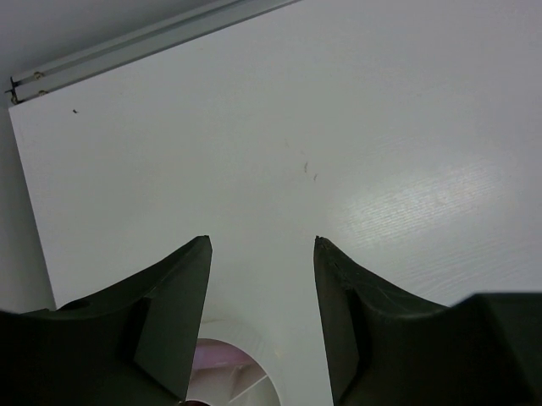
Has pixel x=225, y=362 got more than 60cm of space between it and the camera? True or false? Answer: false
What's the camera depth reading for pixel x=274, y=267 in centimeters? Reply in plain English. Answer: In camera coordinates, pixel x=274, y=267 has a depth of 39.5cm.
How far is pixel x=165, y=380 from pixel x=274, y=267 in centimeters? Reply in plain English. Answer: The distance of pixel x=165, y=380 from pixel x=274, y=267 is about 30.5cm.
whats closer to the camera pixel x=165, y=380 or pixel x=362, y=134
Reply in plain English. Answer: Looking at pixel x=165, y=380 and pixel x=362, y=134, what sits nearer the lens is pixel x=165, y=380.
Give me the range from the camera to pixel x=444, y=260. (Unit: centimeters) Reply in plain English. Answer: The estimated depth of pixel x=444, y=260 from the camera is 38.3cm.
What distance separates pixel x=528, y=51 from the camera in centimeters? Reply in plain English. Answer: From the lens, pixel x=528, y=51 is about 40.8cm away.
Any idea how far pixel x=528, y=51 is from pixel x=362, y=134 in centimeters? Reply in plain English. Answer: Pixel x=528, y=51 and pixel x=362, y=134 sit about 23.2cm from each other.
Estimate the distance between the camera and pixel x=58, y=108. (Unit: centimeters) Reply in plain English. Answer: In camera coordinates, pixel x=58, y=108 has a depth of 44.2cm.
